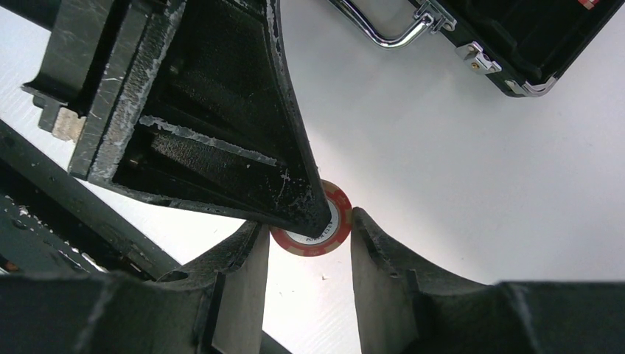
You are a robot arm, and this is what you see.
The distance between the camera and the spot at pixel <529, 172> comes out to 10.5 in.
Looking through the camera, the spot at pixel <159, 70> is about 3.1 in away.
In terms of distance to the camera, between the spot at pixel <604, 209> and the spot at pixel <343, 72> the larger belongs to the spot at pixel <604, 209>.
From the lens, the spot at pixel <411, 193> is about 10.2 in away.
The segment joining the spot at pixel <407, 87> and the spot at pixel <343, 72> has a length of 2.0 in.
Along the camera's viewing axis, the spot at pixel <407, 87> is 9.5 in out.
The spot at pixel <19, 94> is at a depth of 8.5 in.
